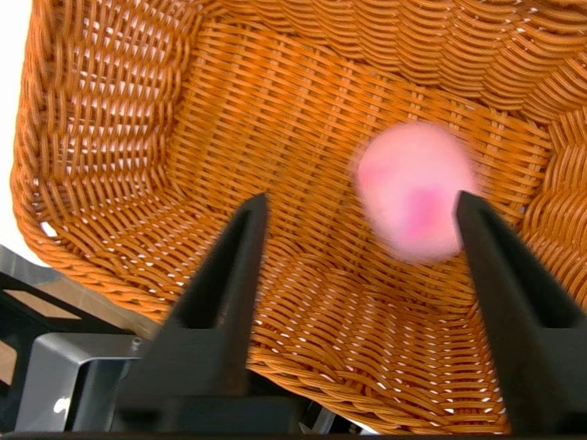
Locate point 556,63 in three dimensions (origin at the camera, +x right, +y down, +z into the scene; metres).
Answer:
(0.118, -0.070, 0.168)

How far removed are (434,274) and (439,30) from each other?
14.0cm

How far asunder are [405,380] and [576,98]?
15.9 cm

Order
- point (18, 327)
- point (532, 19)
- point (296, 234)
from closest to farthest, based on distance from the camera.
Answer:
point (532, 19) → point (296, 234) → point (18, 327)

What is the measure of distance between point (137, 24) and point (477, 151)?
21.7cm

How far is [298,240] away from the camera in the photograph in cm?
27.0

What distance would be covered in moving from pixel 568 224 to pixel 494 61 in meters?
0.087

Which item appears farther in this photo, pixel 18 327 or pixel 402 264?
pixel 18 327

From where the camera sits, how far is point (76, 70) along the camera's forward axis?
0.224m

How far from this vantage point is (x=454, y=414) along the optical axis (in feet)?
0.564

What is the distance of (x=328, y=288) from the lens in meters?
0.236

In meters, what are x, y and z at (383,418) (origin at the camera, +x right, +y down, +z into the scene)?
(0.037, 0.082, 0.159)

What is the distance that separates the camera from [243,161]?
0.911 feet

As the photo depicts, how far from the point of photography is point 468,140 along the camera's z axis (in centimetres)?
22.9

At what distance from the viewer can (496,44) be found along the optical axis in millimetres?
173

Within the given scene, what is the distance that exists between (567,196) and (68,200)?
0.275 m

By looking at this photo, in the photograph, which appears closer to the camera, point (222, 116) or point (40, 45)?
point (40, 45)

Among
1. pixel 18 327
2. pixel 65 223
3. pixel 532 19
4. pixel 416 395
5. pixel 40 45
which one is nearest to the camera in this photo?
pixel 532 19

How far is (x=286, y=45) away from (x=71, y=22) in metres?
0.120

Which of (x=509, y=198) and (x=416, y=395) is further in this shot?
(x=509, y=198)

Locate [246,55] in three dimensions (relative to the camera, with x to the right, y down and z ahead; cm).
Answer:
(-3.1, -11.1, 26.8)

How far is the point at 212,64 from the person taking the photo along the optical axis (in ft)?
0.908

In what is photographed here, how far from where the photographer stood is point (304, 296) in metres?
0.220
